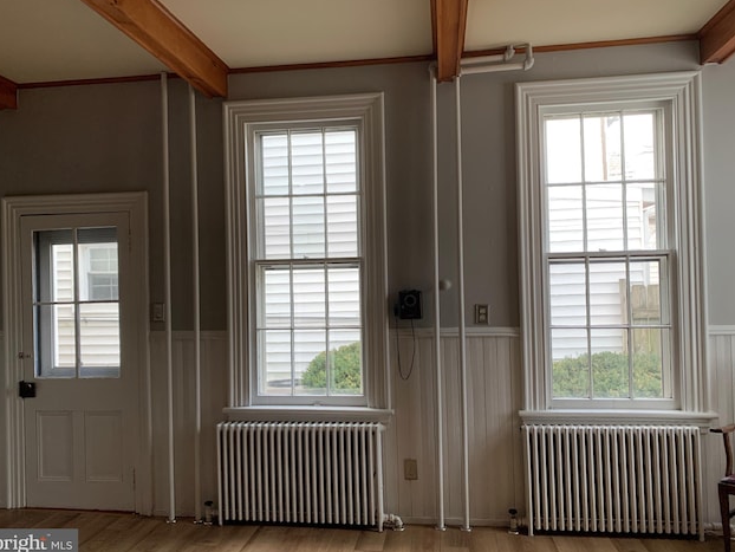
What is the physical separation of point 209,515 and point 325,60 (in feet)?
9.07

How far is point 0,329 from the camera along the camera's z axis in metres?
3.28

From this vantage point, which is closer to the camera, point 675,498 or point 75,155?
point 675,498

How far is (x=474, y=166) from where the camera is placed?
2.98 meters

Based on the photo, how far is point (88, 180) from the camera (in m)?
3.22

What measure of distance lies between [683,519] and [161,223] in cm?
336

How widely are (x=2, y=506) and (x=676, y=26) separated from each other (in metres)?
4.83

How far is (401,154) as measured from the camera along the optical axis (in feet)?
9.90

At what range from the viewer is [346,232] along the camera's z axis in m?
3.09

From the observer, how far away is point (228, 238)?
3084 millimetres

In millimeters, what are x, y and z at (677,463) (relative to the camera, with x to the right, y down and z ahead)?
(1643, 995, 2757)

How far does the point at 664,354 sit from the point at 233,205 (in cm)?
261

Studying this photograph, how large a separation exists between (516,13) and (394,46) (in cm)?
67

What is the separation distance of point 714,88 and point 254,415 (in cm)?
316

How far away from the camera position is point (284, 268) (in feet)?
10.3

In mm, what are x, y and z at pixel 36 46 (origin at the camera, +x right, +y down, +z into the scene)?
(-1780, -1231, 2770)

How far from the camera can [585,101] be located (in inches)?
114

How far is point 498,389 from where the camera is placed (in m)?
2.96

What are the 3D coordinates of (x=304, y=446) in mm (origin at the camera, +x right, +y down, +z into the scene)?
(-358, 963, 2930)
